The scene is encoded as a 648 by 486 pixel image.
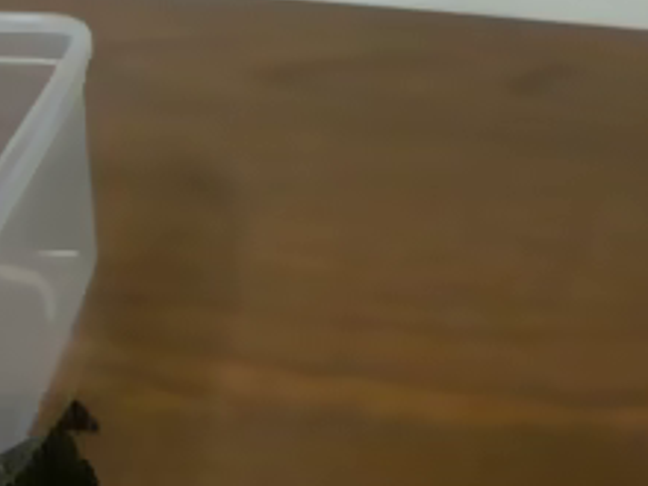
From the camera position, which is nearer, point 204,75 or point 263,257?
point 263,257

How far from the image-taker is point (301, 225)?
42.3 cm

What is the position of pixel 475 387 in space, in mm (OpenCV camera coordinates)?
(54, 51, 338)

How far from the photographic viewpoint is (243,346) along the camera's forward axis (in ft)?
1.191

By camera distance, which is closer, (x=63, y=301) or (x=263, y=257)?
(x=63, y=301)

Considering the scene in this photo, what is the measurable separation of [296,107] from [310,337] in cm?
17.6

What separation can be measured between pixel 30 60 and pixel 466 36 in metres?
0.296

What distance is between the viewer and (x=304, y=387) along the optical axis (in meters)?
0.344

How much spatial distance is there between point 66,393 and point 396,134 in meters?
0.205

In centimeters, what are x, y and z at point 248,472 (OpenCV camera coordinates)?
(-2.1, 7.1, 31.6)

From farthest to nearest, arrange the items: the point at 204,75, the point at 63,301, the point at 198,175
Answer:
the point at 204,75 → the point at 198,175 → the point at 63,301

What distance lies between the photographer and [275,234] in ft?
1.372

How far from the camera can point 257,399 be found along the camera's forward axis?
34.2 cm

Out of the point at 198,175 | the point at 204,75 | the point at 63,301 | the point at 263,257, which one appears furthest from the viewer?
the point at 204,75

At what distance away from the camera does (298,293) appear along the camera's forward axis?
0.386 meters

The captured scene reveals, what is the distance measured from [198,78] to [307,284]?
0.623ft

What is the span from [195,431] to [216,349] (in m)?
0.038

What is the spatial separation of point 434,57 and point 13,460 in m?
0.485

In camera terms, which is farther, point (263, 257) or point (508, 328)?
point (263, 257)

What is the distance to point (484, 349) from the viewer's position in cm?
35.5

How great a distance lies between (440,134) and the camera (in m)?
0.480

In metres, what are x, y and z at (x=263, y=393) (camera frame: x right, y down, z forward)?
(-0.018, 0.050, 0.343)

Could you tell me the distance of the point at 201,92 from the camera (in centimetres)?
52.0
